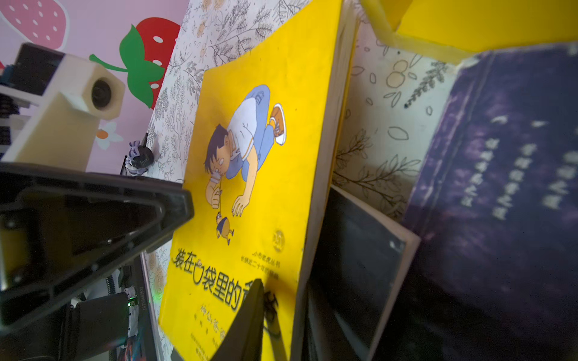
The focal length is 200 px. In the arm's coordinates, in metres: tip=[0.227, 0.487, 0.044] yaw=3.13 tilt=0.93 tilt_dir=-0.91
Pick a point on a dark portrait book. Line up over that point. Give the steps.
Dark portrait book: pixel (492, 212)
Where the gripper would land: (283, 291)
Error right in the picture ≈ 0.076 m
Error up in the picture ≈ 0.032 m
Picture right, in the arm's axes = (cos(yaw), sin(yaw)) = (cos(3.13), sin(3.13)) = (-1.000, 0.012)
Picture up, in the arm's axes = (-sin(yaw), cos(yaw)) = (-0.012, -1.000)
Move = error right · picture right + error up · picture up = 0.076 · (-1.000, 0.012) + 0.032 · (-0.012, -1.000) = (-0.076, -0.031) m
New position = tip + move = (0.227, 0.487) + (-0.076, -0.031) = (0.151, 0.456) m
Length of the move = √((-0.076)² + (-0.031)²) = 0.082 m
Lined up before moving (within 0.02 m)? 0.082 ≥ 0.02, so no
